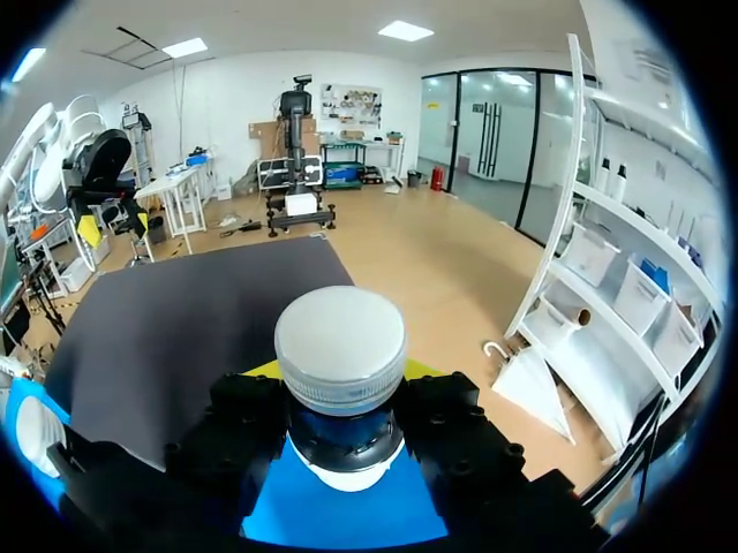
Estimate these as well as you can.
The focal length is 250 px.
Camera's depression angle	35°
